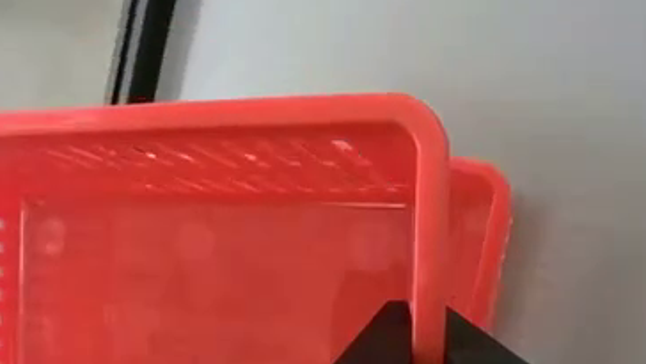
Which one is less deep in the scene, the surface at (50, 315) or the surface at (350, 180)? The surface at (350, 180) is closest.
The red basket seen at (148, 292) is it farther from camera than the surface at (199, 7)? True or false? False.
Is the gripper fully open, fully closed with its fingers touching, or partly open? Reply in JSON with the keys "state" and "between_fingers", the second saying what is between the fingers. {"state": "partly open", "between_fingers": "rim of a red basket"}
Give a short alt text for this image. Gripper at the rim of a red basket
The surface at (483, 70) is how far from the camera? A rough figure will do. Roughly 24 cm from the viewpoint.
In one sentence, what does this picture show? A close-up of a red plastic basket with another red one partly visible behind it on a pale grey surface, with dark gripper fingers on either side of the front basket's rim.
